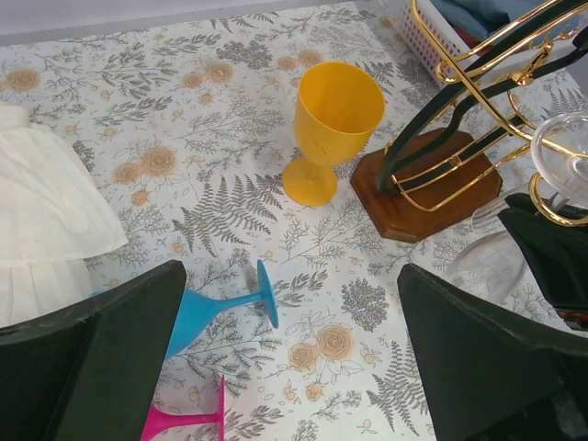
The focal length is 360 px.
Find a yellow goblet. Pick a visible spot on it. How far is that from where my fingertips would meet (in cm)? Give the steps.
Where the fingertips would meet: at (286, 270), depth ≈ 14.9 cm
Yellow goblet: at (342, 105), depth ≈ 37.7 cm
Forward = object depth - fingertip depth = 37.7 - 14.9 = 22.8 cm
Right of the fingertips ≈ 5.3 cm
Down from the fingertips ≈ -14.6 cm
Straight-line distance = √(forward² + right² + down²) = √(22.8² + 5.3² + (-14.6)²) = 27.6 cm
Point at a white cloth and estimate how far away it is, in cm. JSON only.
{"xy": [58, 222], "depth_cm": 38.6}
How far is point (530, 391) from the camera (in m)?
0.066
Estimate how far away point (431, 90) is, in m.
0.576
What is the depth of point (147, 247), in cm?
41.5
